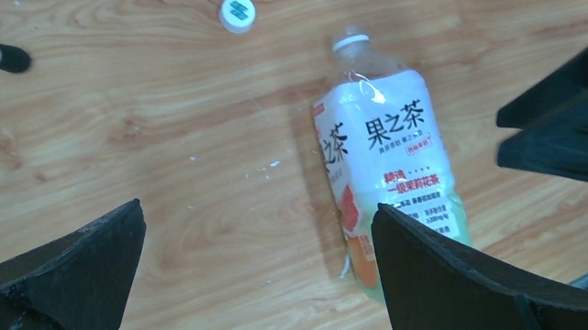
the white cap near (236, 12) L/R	Left
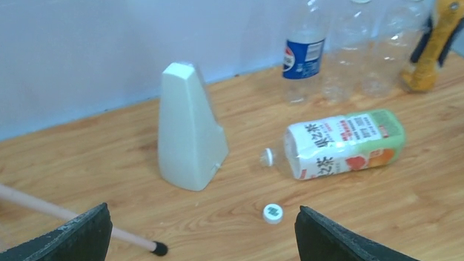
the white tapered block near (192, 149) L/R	Left
